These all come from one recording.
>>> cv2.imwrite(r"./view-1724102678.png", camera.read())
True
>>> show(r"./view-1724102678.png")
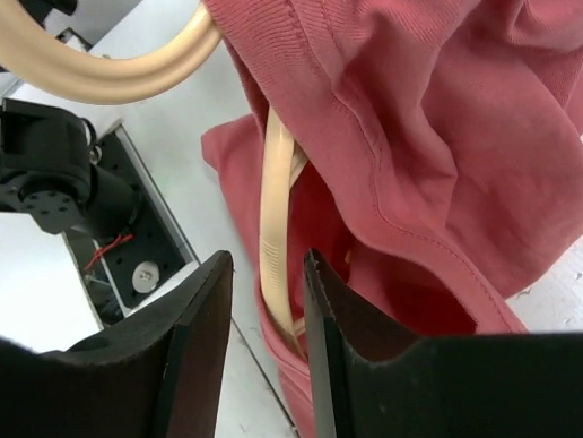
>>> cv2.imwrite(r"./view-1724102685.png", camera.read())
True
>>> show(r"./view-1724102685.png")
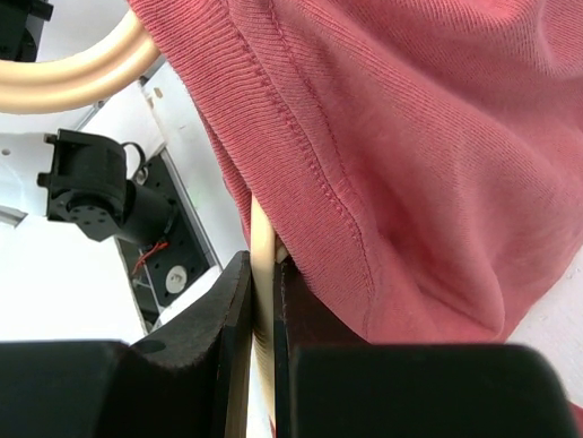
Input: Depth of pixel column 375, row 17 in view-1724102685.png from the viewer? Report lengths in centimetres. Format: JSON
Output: {"answer_cm": 9.7}
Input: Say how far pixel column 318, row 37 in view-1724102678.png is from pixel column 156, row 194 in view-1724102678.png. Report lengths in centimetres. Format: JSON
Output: {"answer_cm": 36.6}
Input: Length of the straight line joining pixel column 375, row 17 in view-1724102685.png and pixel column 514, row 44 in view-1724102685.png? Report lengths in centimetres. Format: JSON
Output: {"answer_cm": 3.5}
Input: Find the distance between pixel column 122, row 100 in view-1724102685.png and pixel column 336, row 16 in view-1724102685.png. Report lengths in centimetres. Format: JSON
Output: {"answer_cm": 65.8}
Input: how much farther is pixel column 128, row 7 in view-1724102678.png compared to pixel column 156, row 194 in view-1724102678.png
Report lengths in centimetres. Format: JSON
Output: {"answer_cm": 17.0}
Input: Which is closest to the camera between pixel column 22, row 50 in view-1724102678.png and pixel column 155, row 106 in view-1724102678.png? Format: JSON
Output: {"answer": "pixel column 22, row 50 in view-1724102678.png"}
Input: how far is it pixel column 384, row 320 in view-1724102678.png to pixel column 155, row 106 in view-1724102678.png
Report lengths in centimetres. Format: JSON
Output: {"answer_cm": 45.7}
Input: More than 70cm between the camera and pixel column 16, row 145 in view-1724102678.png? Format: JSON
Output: {"answer": false}
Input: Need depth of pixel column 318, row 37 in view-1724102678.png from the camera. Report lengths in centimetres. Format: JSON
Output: {"answer_cm": 10.8}
